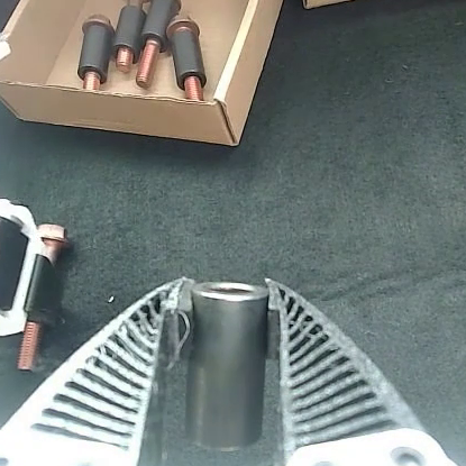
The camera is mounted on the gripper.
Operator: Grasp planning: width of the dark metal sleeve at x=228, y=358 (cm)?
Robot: 1.9 cm
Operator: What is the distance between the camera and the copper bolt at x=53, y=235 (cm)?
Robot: 28.1 cm
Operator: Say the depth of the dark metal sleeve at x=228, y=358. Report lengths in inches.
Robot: 4.8 in
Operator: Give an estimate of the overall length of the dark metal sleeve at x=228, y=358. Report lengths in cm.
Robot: 3.9 cm
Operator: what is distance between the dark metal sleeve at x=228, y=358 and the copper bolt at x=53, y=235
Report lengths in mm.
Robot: 189 mm
